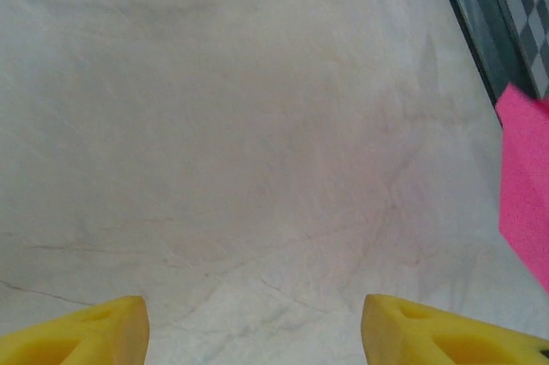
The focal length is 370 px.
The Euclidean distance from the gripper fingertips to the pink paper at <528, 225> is 9.7 in.
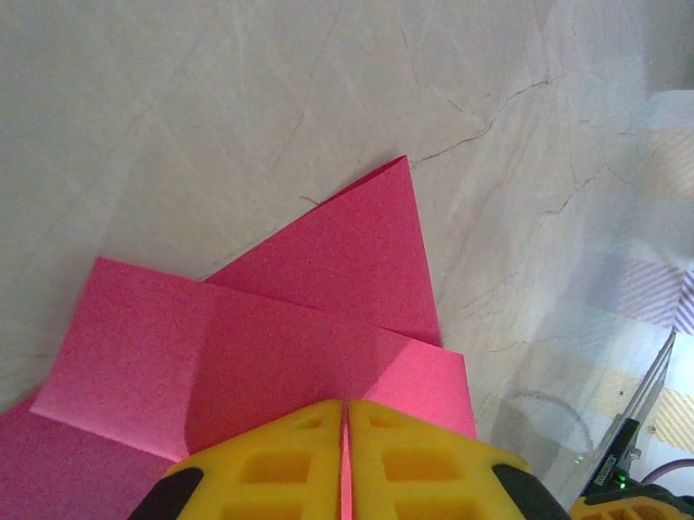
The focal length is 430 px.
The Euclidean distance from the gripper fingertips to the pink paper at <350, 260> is 1.4 in.
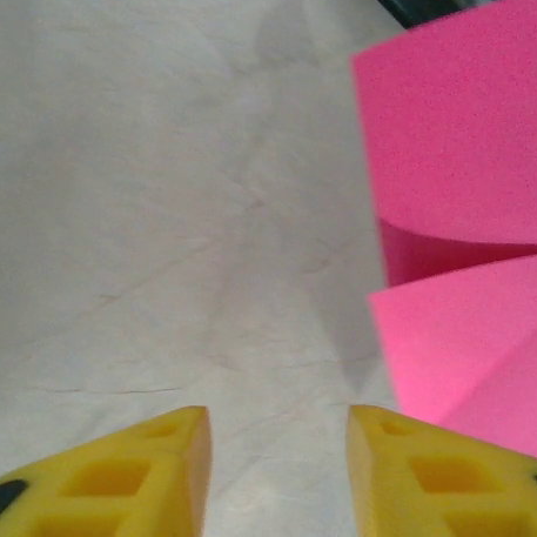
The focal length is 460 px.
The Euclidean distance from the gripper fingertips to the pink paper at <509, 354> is 5.2 in.
